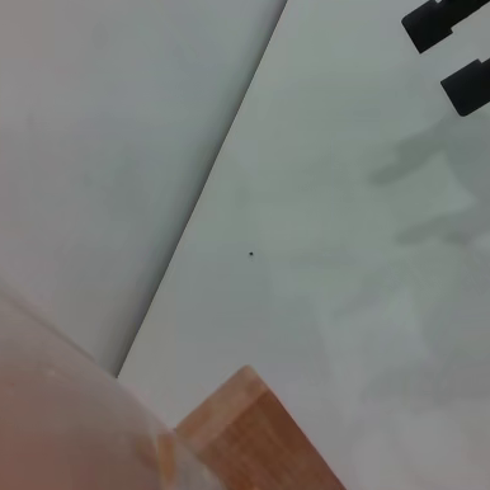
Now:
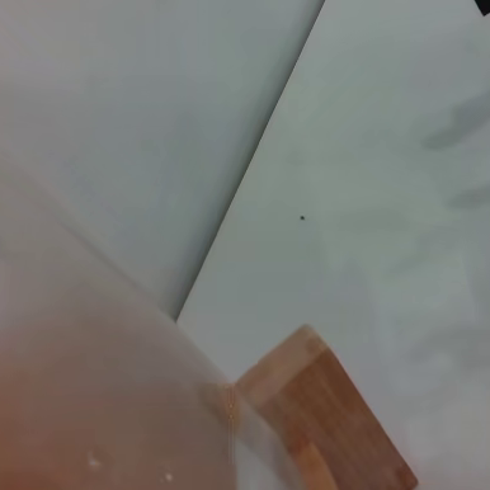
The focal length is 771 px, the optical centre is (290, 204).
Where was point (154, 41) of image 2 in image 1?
[96, 80]
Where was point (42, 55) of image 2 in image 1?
out of view
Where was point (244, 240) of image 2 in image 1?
[191, 280]
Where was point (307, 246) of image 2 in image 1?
[255, 285]
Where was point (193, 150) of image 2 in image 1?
[138, 189]
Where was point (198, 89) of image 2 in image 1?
[143, 127]
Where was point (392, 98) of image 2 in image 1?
[338, 134]
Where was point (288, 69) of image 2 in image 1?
[236, 106]
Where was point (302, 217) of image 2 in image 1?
[251, 253]
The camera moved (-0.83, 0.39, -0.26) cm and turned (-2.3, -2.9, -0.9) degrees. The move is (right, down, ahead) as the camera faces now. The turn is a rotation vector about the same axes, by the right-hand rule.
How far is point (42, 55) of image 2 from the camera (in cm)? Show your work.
In image 1: out of view, so can't triangulate
Depth by eye ≈ 37.7 cm
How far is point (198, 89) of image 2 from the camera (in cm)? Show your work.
In image 1: (143, 127)
Lens distortion: small
Without the rotation = (143, 127) rotated by (2.3, 2.9, 0.9) degrees = (184, 94)
Parallax in x = 184 − 198 = -14 px
Pixels from centre = 184 − 290 = -106 px
Depth = (focal length × move right − pixels from centre × move ahead) / parallax = (771 × (-0.83) − (-106) × (-0.26)) / (-14) = (-639.93 − 27.56) / (-14) = -667.49 / (-14) = 47.7 cm
